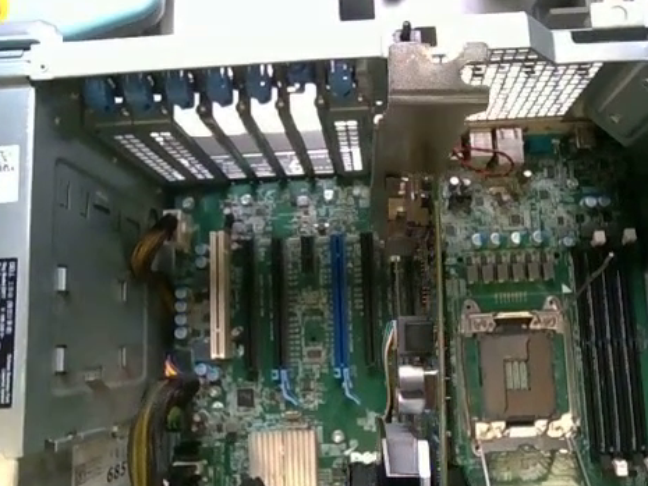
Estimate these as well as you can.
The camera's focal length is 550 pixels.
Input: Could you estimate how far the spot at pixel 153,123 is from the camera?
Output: approx. 0.296m
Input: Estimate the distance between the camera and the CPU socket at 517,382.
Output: approx. 0.352m
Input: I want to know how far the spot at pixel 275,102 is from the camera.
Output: approx. 0.289m
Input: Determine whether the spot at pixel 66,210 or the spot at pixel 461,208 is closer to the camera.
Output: the spot at pixel 66,210
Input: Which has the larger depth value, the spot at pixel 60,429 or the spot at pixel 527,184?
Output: the spot at pixel 527,184
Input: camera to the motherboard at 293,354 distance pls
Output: approx. 0.371m
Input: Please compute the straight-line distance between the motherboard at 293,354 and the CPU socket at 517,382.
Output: approx. 0.152m
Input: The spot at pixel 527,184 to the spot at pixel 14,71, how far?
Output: approx. 0.307m
